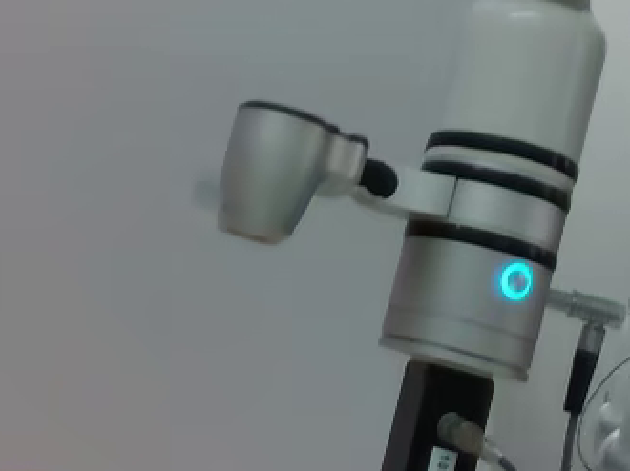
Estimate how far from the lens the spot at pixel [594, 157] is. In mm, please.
2313 millimetres
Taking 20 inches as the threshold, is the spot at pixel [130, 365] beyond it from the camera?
Yes
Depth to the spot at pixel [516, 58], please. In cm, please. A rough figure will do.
51 centimetres
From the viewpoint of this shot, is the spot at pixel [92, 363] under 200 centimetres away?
Yes
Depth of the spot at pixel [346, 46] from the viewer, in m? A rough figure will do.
0.83 metres
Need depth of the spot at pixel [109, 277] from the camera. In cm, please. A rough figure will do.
84 centimetres
